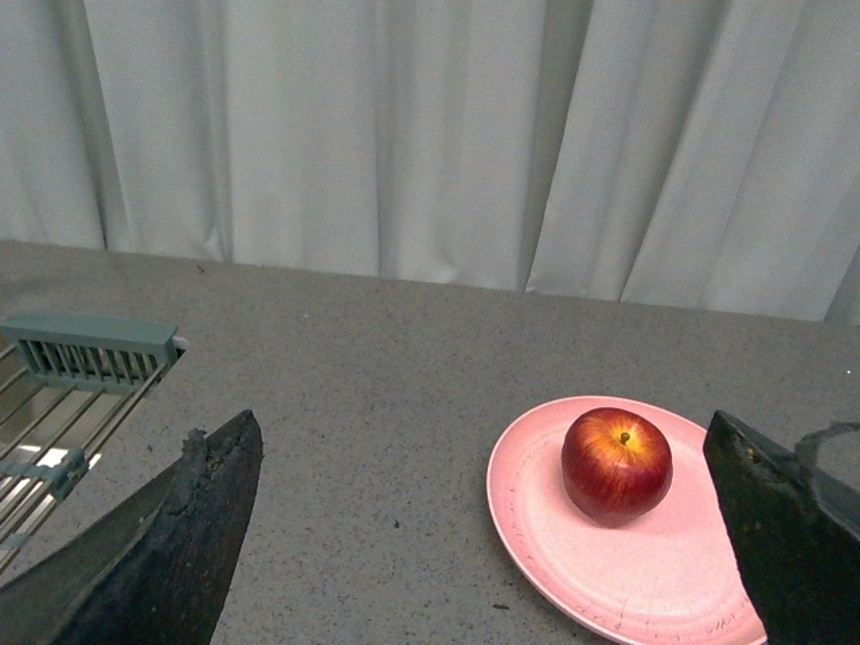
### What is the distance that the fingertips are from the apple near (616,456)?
Around 309 millimetres

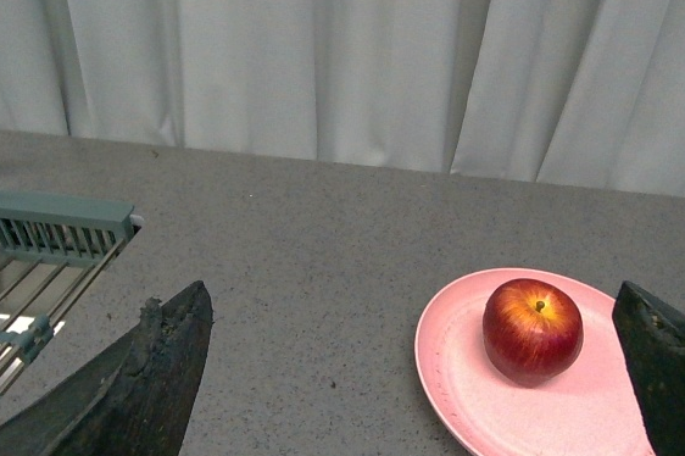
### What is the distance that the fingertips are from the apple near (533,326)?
Around 308 millimetres

